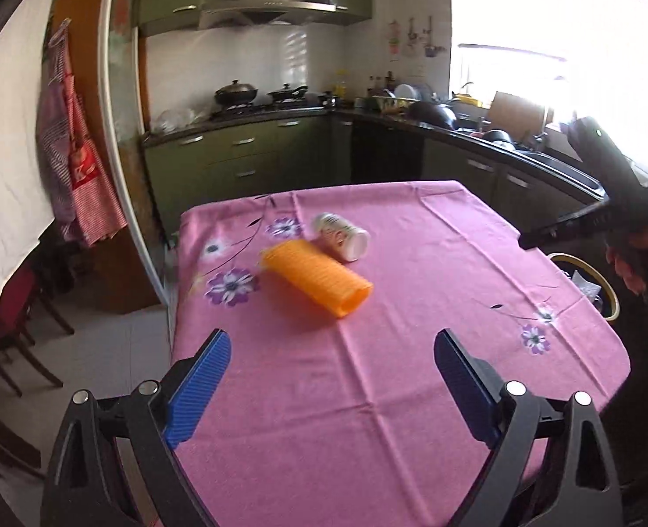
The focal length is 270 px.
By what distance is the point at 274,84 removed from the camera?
1783mm

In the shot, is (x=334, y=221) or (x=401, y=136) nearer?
(x=334, y=221)

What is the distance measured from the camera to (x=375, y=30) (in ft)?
4.99

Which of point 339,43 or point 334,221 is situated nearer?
point 334,221

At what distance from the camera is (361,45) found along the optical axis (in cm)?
169.8

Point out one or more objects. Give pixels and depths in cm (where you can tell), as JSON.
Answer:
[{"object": "red striped apron", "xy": [80, 183]}, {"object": "pink tablecloth", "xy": [377, 389], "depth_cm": 22.0}, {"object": "white bottle", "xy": [343, 235], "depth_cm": 35.3}, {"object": "orange ribbed tube", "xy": [318, 283], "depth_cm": 29.3}]

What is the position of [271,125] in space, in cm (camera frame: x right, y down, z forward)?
(-34.1, -87.3, 154.0)

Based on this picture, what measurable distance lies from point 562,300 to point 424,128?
0.99 meters

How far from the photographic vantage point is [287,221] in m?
0.47

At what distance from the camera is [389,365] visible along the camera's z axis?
241mm

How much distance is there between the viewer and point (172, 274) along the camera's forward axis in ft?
4.72

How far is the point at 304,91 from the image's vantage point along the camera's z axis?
5.425 ft

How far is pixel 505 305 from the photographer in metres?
0.29

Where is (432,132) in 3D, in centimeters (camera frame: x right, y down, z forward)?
(46.5, -56.4, 99.7)

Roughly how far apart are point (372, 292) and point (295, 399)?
16.1 centimetres

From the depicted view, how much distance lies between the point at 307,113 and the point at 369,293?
5.396ft

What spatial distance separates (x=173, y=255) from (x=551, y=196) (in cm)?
198.8

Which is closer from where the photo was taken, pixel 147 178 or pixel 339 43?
pixel 147 178
